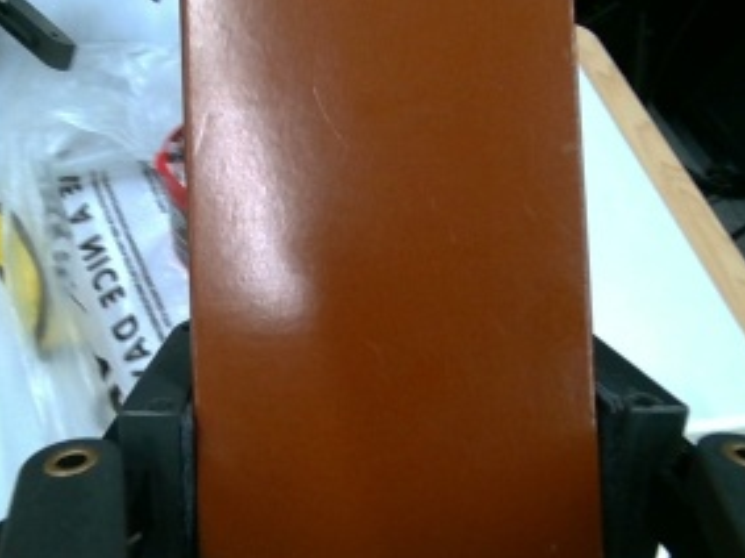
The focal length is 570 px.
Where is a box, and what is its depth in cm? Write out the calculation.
Position in the image: (385, 314)
Edges: (197, 320), (589, 305)
Size in pixels = sqrt((589 - 197)**2 + (320 - 305)**2) = 392 px
Physical size ~ 5.0 cm
Depth = focal length * physical size / size in pixels = 570 * 5.0 / 392 = 7.3 cm
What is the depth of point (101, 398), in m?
0.267
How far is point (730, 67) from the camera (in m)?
1.345
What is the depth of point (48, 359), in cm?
27.8
